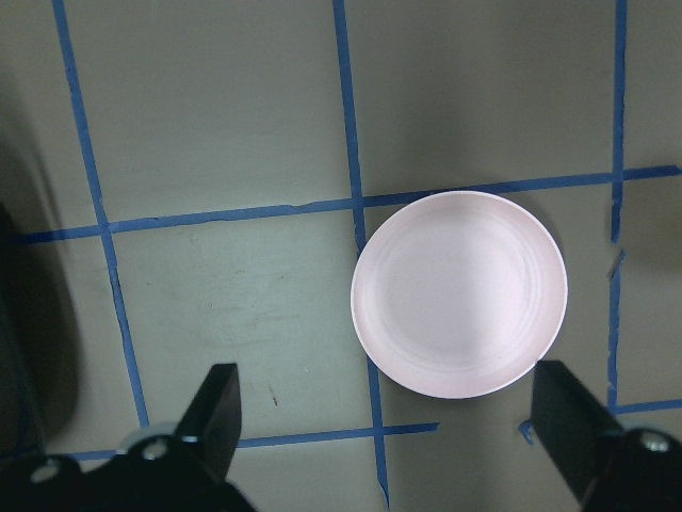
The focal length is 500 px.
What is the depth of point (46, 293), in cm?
48.1
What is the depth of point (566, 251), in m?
0.474
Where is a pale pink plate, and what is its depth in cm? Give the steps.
Position in the image: (460, 288)
Edge pixels: (351, 294), (566, 294)
Size in pixels = 566 - 351 = 215 px
Actual size ≈ 19.7 cm
Depth = focal length × actual size / size in pixels = 500 × 19.7 / 215 = 45.8 cm
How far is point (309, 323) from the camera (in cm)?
49.0
